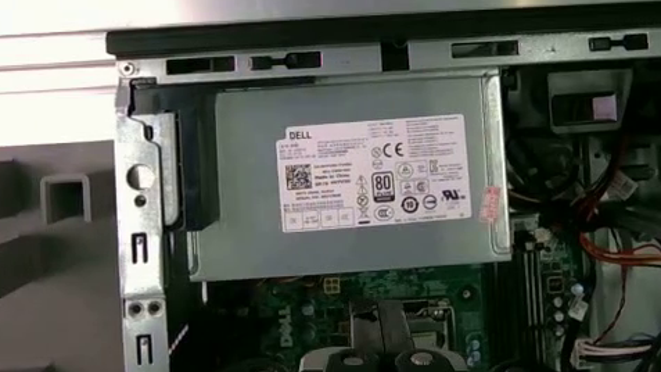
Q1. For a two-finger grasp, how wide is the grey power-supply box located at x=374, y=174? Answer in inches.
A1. About 3.0 in

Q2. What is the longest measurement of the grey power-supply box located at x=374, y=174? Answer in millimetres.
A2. About 116 mm

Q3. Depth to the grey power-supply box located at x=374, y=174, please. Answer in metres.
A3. About 0.222 m

